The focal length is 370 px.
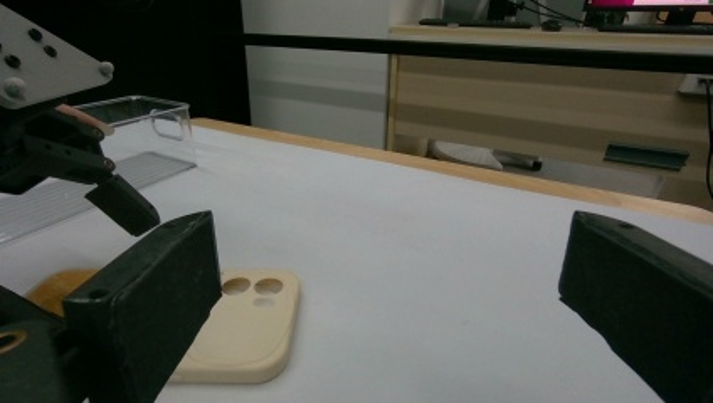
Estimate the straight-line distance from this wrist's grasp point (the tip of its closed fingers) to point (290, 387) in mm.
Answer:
120

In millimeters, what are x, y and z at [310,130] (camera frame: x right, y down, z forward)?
(-214, -335, 1725)

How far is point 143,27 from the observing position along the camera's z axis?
52.80 inches

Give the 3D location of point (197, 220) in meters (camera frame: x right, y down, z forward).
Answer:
(-0.036, 0.005, 0.084)

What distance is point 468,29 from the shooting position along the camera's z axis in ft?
4.32

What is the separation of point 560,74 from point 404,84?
1.837 ft

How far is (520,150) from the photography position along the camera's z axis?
139.7 cm

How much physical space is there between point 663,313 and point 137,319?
0.306 ft

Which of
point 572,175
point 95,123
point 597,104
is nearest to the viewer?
point 95,123

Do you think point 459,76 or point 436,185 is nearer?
point 436,185

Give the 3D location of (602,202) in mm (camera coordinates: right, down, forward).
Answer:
(276, 2, 406)

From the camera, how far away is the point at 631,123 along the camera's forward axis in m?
1.19

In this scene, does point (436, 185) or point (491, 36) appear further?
point (491, 36)

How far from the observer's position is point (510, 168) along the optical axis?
2011mm

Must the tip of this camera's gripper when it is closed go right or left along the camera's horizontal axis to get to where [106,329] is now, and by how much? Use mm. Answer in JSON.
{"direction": "left", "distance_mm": 48}

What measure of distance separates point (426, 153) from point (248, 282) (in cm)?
196.7

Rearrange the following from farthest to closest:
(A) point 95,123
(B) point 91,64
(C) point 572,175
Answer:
(C) point 572,175 > (A) point 95,123 > (B) point 91,64

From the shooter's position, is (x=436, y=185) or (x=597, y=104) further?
(x=597, y=104)

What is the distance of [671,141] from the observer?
3.796 feet

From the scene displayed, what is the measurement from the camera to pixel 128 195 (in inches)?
9.22

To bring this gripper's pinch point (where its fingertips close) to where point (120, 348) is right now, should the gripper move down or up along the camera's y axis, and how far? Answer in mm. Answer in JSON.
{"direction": "down", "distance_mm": 17}

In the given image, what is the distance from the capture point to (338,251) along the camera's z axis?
11.40 inches

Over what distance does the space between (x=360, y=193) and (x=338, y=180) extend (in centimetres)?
4.0

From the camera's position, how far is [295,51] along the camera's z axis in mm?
1601

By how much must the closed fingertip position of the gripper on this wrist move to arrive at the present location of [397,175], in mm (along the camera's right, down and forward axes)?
(40, -36, 311)

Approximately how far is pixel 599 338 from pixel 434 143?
191.1cm

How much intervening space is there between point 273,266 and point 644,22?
180.5cm
